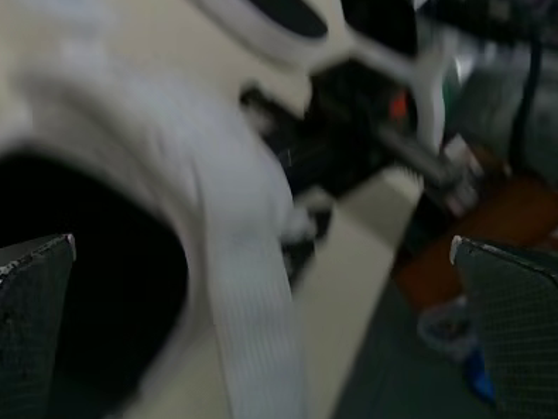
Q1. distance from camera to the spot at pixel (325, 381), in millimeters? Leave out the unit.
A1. 214

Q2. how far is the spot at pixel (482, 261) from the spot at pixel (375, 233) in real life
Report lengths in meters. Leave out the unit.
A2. 0.210

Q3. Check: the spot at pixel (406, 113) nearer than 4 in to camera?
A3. no

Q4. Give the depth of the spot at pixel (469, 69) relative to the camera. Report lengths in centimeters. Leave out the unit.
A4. 25.5

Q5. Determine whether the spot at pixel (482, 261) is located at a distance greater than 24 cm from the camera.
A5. no

